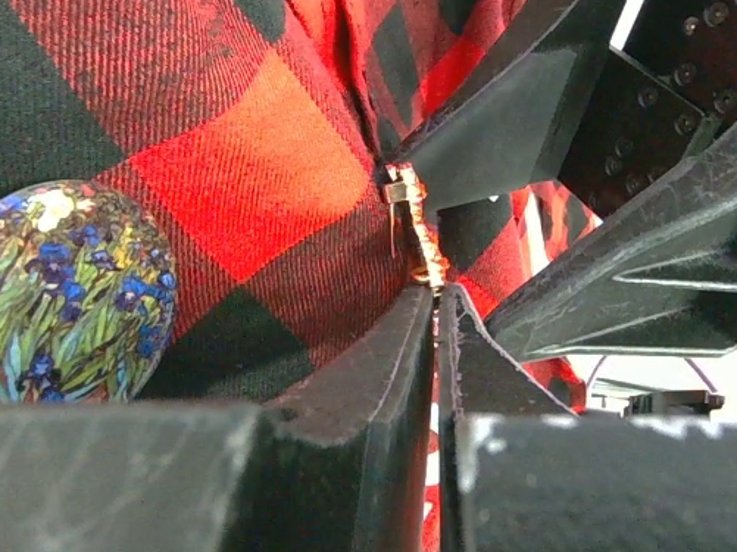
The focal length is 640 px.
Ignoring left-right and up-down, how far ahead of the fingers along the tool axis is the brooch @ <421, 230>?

2.2cm

